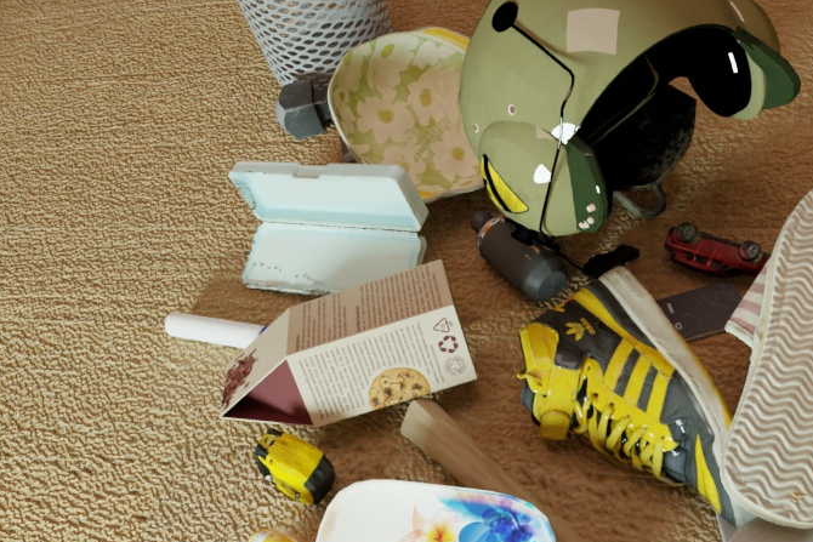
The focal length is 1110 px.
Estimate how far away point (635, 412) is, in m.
0.773
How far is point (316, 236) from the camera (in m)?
0.969
